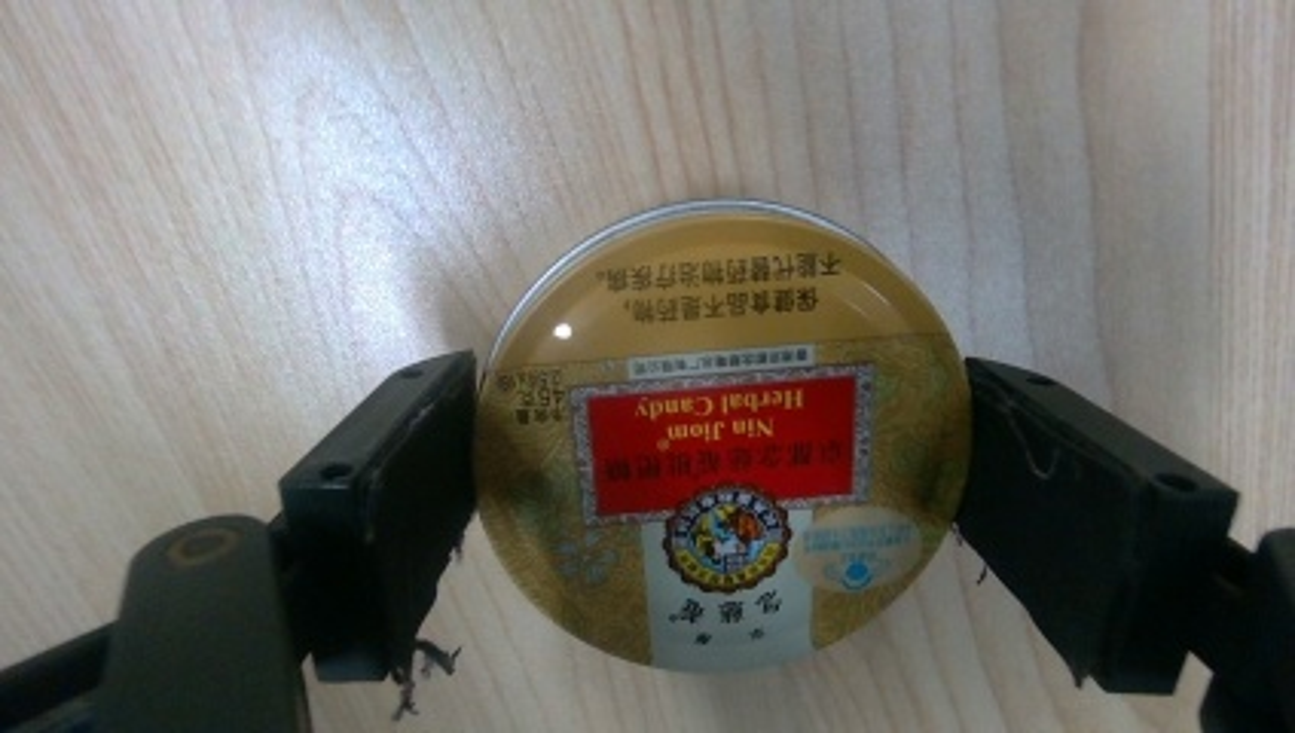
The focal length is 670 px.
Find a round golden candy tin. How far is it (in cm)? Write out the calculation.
Position in the image: (725, 413)
Opposite edges: (477, 436), (966, 436)
Size in pixels = 966 - 477 = 489 px
Physical size ≈ 6.1 cm
Distance from the camera = focal length * physical size / size in pixels = 670 * 6.1 / 489 = 8.4 cm
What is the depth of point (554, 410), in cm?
7.7
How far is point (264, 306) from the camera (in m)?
0.104
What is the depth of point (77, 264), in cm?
10.0
